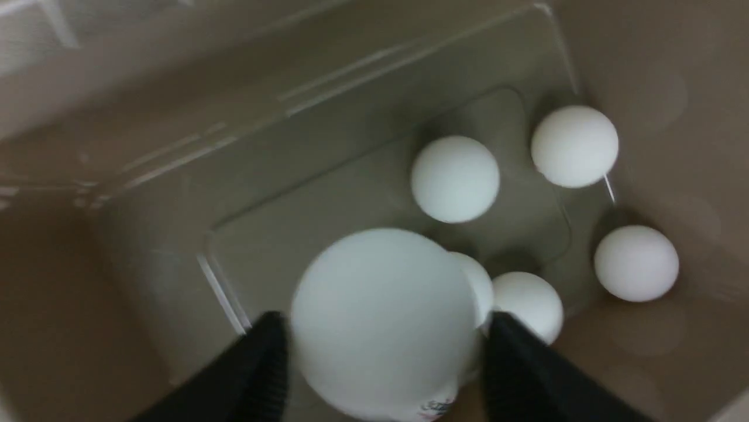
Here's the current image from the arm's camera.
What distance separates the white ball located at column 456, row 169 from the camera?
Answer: That's 227 mm.
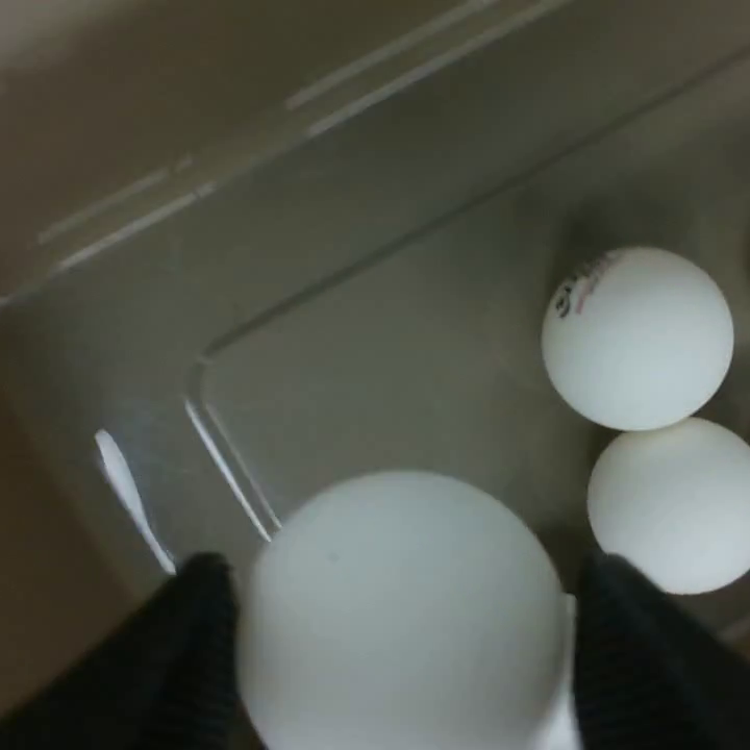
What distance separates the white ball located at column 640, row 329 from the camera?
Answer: That's 192 mm.
